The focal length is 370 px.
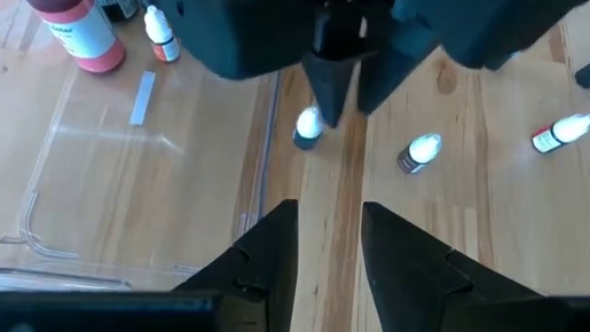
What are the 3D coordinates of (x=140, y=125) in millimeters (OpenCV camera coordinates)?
(-113, -30, 273)

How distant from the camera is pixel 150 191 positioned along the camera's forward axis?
0.847 ft

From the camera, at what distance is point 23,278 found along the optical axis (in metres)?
0.234

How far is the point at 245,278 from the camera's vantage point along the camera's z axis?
62 millimetres

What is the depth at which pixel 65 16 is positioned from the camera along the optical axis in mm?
225

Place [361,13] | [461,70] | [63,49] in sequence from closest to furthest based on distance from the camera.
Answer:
1. [361,13]
2. [63,49]
3. [461,70]

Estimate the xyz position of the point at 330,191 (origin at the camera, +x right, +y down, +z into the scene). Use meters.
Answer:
(0.026, 0.018, 0.269)

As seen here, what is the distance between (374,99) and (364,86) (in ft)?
0.033

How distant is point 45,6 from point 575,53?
421mm

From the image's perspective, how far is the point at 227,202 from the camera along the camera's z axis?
10.27 inches

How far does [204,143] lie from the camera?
273 millimetres

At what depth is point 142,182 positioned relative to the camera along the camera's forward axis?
260 millimetres

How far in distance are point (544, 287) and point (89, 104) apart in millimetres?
355

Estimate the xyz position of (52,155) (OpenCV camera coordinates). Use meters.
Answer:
(-0.170, -0.008, 0.260)

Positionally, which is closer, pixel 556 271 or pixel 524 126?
pixel 556 271

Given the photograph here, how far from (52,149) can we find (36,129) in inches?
0.79

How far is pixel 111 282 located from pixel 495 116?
1.022ft

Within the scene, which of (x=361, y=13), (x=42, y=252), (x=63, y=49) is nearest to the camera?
(x=361, y=13)

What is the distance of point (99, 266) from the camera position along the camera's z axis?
24.0 centimetres

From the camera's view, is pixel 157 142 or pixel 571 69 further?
pixel 571 69

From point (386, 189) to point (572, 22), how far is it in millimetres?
260

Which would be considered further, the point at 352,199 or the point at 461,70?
the point at 461,70

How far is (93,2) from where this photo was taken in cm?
23.6
